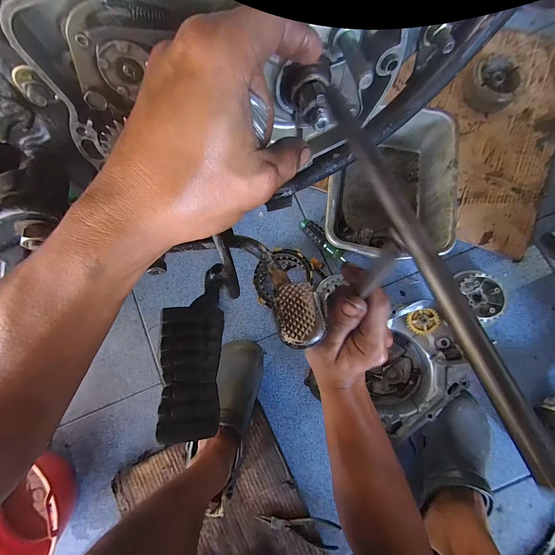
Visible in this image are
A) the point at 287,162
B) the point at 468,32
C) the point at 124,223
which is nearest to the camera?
the point at 124,223

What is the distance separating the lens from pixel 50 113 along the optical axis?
0.183 m

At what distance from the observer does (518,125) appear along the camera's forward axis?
0.566m

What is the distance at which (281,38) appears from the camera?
0.408ft

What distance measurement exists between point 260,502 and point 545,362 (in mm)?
580

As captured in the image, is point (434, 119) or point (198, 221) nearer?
point (198, 221)

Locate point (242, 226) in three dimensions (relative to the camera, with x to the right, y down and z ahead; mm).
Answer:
(-76, -110, 569)

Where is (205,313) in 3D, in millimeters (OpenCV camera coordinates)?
(-59, 29, 215)

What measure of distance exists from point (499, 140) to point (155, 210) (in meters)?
0.740

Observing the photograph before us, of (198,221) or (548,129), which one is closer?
(198,221)

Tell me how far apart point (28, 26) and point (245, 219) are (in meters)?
0.437

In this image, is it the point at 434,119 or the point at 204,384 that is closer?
the point at 204,384

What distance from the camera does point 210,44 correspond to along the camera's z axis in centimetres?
10.1

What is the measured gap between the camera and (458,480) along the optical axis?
0.384m

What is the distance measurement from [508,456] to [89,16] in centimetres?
76.1

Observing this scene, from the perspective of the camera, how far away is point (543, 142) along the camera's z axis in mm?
549

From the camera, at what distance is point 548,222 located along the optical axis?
20.85 inches

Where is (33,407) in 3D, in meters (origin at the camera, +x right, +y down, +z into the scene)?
(-0.126, 0.067, 0.136)

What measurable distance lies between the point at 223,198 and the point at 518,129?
0.754 m

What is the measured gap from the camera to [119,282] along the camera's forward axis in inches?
4.93

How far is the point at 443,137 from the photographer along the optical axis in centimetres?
49.0

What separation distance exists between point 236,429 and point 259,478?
0.448 ft

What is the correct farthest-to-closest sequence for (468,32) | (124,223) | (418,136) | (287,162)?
1. (418,136)
2. (468,32)
3. (287,162)
4. (124,223)
